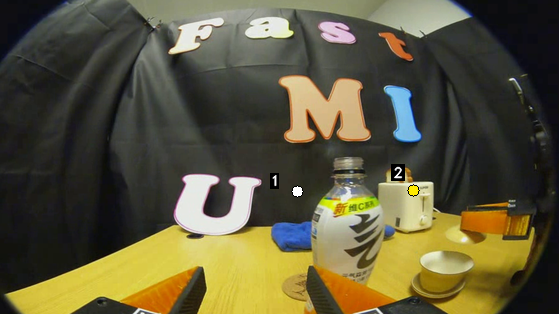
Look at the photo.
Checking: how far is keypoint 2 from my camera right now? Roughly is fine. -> 47cm.
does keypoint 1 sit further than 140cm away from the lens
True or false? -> False.
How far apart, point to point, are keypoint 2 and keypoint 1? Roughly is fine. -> 46cm.
